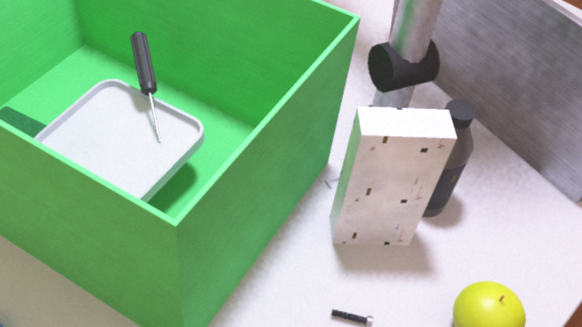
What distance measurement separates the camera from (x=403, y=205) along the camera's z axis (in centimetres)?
63.6

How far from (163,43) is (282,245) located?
0.304 m

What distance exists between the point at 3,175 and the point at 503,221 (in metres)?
0.549

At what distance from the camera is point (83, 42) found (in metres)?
0.859

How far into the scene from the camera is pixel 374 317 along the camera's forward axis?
63.3 centimetres

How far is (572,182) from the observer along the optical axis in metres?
0.744

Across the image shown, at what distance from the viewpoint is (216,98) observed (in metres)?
0.789

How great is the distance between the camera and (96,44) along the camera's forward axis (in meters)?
0.849

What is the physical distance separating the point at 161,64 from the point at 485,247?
1.529 feet

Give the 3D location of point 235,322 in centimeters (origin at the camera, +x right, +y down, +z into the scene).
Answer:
(-5.7, 16.0, 61.3)

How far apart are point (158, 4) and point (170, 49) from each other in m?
0.064

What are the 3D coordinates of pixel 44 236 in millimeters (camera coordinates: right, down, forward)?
(-238, 70, 575)

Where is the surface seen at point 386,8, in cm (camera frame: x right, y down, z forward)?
(15.4, -25.2, 99.5)

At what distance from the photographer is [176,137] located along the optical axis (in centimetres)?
68.0

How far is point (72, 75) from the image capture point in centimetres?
81.9

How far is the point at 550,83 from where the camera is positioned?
2.278 ft

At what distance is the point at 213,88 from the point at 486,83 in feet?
1.144
